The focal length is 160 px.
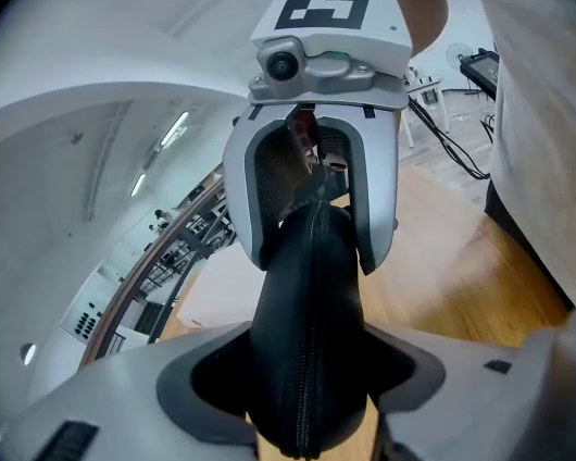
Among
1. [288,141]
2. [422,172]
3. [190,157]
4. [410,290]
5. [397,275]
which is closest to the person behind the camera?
[288,141]

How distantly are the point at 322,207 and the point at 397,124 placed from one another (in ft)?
0.240

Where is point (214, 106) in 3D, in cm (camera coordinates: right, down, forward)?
(-180.6, -300.5, 334.4)

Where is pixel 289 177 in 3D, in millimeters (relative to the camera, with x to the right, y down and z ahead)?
(1, -45, 136)

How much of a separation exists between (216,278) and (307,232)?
37.1 centimetres

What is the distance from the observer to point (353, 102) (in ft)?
0.258

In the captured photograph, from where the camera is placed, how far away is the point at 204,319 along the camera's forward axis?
1.076 feet

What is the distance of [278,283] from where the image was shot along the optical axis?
9.1cm

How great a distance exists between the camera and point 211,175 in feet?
13.913

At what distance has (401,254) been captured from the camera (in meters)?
0.231

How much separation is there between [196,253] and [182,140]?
169.78 inches

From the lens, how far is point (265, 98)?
9.4 cm

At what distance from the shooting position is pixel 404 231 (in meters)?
0.258

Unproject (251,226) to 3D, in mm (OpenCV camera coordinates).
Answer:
(-21, -2, 95)

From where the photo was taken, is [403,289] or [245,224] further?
[403,289]

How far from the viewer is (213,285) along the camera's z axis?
0.380 meters

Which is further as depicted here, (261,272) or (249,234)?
(261,272)

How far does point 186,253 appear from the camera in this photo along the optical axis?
10.488 ft

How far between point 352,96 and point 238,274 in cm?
35.5

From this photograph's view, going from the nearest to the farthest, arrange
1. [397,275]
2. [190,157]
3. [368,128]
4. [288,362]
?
1. [288,362]
2. [368,128]
3. [397,275]
4. [190,157]

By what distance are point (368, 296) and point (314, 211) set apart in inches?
7.11

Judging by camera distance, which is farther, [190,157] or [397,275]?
[190,157]

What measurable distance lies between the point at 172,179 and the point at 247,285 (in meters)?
5.318
